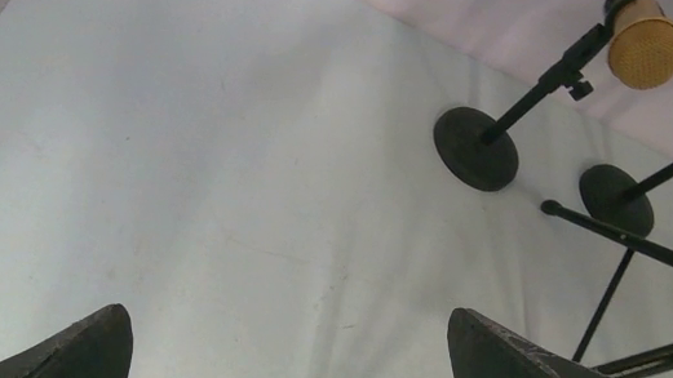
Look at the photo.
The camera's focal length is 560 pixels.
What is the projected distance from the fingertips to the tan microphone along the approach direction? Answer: 283 mm
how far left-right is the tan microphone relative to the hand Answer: 255 mm to the right
